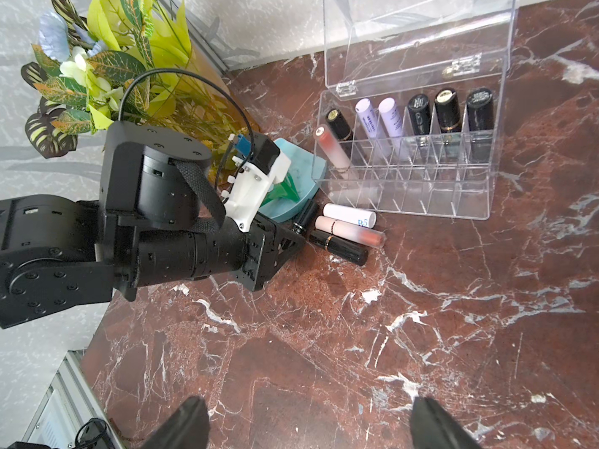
[request] In the frame, are the jaws right or left of the black-and-gold tube at <340, 124>?
[reply] Left.
[request] From the camera's view, is the pink tube at <333, 150> to the right of my hand?
[reply] Yes.
[request] which way do i move the gripper sideways to get away from the organizer at <438, 201>?
[reply] Left.
[request] For moving the black-and-gold tube at <340, 124> to the organizer at <438, 201>, state the direction in the image: up or down.
[reply] Down.
